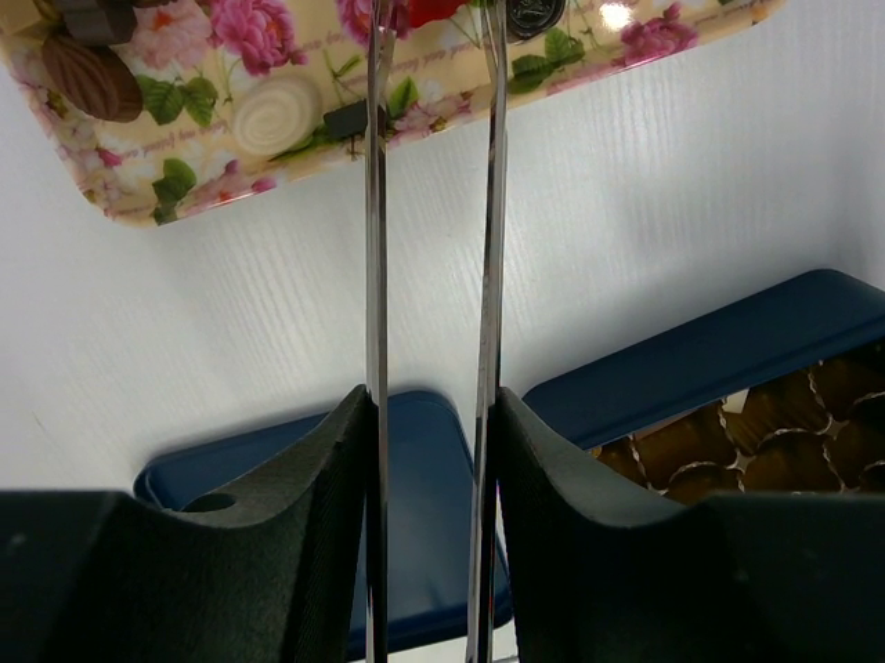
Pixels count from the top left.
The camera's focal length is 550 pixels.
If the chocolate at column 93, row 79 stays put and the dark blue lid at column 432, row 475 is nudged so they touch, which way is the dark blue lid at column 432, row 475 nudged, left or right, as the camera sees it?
Left.
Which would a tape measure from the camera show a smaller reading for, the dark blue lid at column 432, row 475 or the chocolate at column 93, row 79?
The chocolate.
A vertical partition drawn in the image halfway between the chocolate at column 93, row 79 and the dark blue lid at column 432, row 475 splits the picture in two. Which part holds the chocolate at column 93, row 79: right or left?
Left.
